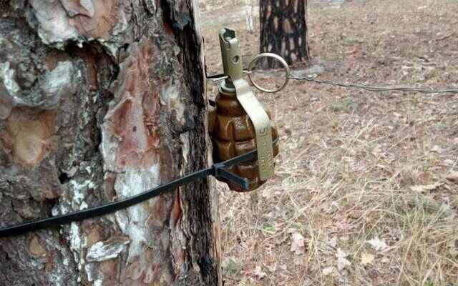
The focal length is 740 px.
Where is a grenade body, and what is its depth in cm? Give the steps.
Pixel: (235, 137)
Edges: (220, 86), (251, 190)
Size in pixels = √((251 − 220)² + (190 − 86)²) = 109 px
Physical size ≈ 8.2 cm
Depth = focal length × physical size / size in pixels = 740 × 8.2 / 109 = 55.7 cm
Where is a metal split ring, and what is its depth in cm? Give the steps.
Pixel: (273, 57)
Edges: (249, 65), (289, 78)
Size in pixels = √((289 − 249)² + (78 − 65)²) = 42 px
Physical size ≈ 3.4 cm
Depth = focal length × physical size / size in pixels = 740 × 3.4 / 42 = 59.9 cm
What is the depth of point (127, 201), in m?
0.478
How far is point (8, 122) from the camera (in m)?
0.444
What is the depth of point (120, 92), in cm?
46.2
